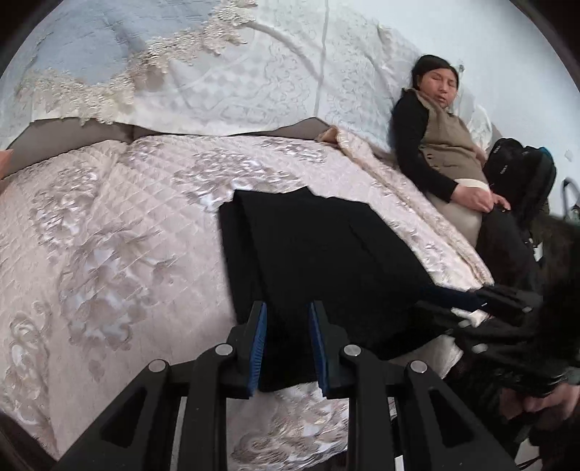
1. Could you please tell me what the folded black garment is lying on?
A quilted, patterned bedspread.
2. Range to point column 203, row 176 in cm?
Approximately 31.0cm
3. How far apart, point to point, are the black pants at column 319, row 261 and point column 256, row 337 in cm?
Approximately 11.9cm
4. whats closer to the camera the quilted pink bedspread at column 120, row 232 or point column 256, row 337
Point column 256, row 337
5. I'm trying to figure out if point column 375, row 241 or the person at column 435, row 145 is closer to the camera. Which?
Point column 375, row 241
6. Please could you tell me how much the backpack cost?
I can't tell from the photo.
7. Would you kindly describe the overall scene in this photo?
A dark folded garment lies on a pale pink quilted bedspread, with the black gripper's blue-tipped fingers in front of it. A person in a tan vest sits at the far side near a black backpack, and a blurry dark device and part of a hand are at the right edge. Light-coloured patterned fabric with lace-like trim hangs behind the bed.
